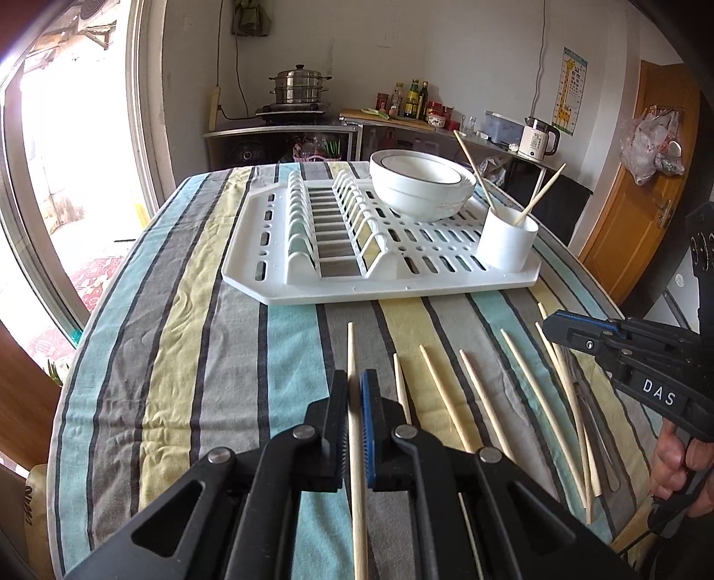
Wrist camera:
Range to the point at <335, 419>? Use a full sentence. The z-distance from the camera to the point at <335, 419> is 0.086 m.
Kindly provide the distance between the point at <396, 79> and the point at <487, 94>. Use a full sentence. The point at <487, 94> lies at a distance from the point at <396, 79> of about 0.570 m.
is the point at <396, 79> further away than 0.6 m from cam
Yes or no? Yes
